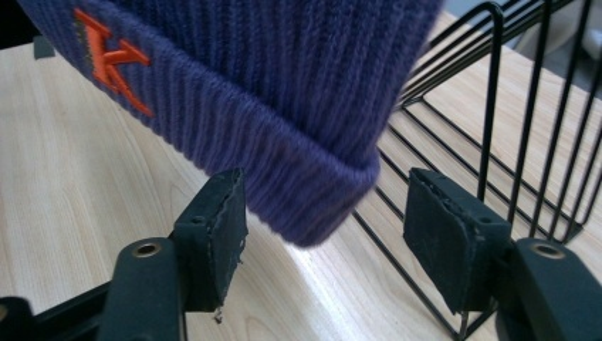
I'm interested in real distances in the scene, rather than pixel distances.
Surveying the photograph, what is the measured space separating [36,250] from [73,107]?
15.5 cm

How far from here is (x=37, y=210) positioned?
9.56 inches

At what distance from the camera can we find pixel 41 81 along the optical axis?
331 mm

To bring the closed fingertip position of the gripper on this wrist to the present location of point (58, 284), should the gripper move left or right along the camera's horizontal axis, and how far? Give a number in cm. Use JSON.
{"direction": "left", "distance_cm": 17.5}

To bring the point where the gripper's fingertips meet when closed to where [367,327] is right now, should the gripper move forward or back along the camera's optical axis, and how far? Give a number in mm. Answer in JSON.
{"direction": "forward", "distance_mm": 94}

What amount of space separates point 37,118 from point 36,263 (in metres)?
0.158

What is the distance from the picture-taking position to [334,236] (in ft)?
0.804

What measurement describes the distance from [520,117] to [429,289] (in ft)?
0.782

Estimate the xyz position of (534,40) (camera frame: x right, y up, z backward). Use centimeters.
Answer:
(91.5, 50.6, -119.6)

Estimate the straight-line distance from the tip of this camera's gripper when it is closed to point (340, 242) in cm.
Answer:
14.1

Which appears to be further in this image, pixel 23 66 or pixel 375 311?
pixel 23 66

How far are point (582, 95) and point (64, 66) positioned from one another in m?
0.609

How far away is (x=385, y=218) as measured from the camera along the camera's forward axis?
0.844 feet

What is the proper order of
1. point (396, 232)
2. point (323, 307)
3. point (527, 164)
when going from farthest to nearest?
point (527, 164) → point (396, 232) → point (323, 307)

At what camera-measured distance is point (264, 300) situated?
21.4cm

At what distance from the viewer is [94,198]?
25.2 cm

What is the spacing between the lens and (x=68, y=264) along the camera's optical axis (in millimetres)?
220

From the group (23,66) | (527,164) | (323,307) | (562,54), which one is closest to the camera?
(323,307)

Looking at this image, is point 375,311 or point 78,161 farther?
point 78,161

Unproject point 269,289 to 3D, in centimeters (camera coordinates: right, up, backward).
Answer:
(-2.2, -8.4, -21.8)

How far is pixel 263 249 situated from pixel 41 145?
22.9 cm

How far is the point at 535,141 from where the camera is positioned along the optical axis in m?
0.319

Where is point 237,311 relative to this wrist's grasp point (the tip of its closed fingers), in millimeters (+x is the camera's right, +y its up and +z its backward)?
(-51, -89, -96)

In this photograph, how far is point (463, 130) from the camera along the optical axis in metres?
0.323

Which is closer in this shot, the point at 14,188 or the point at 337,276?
the point at 337,276

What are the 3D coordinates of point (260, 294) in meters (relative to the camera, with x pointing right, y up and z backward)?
(-0.028, -0.087, -0.216)

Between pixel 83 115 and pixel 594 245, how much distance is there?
476 millimetres
